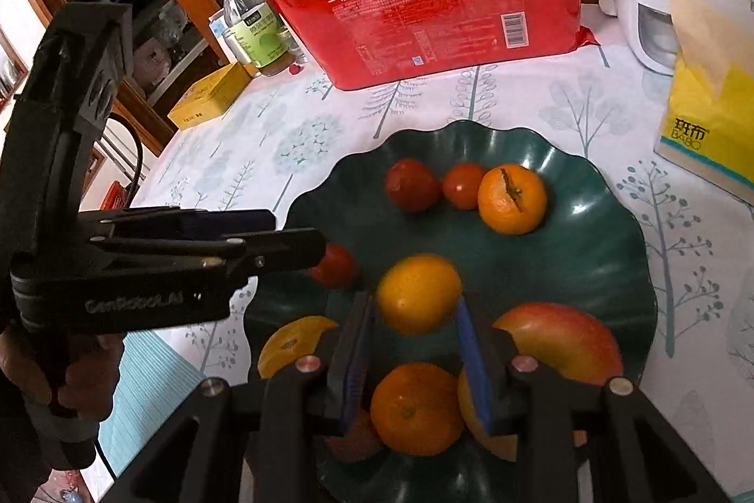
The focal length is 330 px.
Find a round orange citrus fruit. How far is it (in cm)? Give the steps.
Location: (418, 294)
Opposite edges: (380, 314), (458, 275)
Size in pixels = sqrt((458 - 380)^2 + (314 - 275)^2) = 87 px
True size: about 3.2 cm
Distance from the camera = focal length * true size / size in pixels = 330 * 3.2 / 87 = 12.1 cm
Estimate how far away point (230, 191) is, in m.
0.329
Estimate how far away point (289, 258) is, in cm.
13.2
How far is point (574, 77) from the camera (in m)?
0.253
